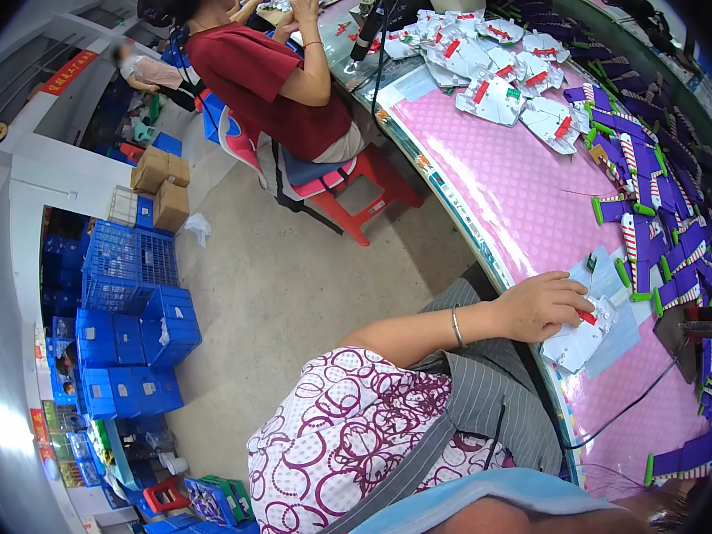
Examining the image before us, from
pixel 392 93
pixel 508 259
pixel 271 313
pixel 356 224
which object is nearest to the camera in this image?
pixel 508 259

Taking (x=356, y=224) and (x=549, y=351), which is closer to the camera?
(x=549, y=351)

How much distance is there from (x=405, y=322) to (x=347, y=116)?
1.974ft

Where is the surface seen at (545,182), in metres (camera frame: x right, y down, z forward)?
(0.287, -0.128, 0.325)

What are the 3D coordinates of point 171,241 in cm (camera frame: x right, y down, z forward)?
(-168.6, -24.8, 208.7)

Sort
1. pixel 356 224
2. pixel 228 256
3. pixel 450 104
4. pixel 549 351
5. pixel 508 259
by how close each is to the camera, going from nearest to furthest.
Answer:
pixel 549 351, pixel 508 259, pixel 450 104, pixel 356 224, pixel 228 256

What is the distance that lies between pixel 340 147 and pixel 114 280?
2.09 meters

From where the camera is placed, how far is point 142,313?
5.961ft

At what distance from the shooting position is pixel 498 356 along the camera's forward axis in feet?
1.19

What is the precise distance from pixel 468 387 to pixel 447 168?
1.053 ft

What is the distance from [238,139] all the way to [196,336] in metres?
1.56

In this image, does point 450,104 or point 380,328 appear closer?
point 380,328

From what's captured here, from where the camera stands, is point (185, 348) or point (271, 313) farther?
point (185, 348)

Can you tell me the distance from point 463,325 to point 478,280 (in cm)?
18.3

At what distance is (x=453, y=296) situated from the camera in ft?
1.56

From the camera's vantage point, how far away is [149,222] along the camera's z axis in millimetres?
1903

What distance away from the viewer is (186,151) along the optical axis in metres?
2.30

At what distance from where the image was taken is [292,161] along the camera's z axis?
33.47 inches

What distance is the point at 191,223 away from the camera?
5.702 feet

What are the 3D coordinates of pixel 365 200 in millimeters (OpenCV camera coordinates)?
(49, -326, 1312)

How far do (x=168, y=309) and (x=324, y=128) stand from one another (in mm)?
1715

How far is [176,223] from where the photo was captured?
2.02m

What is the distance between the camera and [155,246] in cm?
190.1
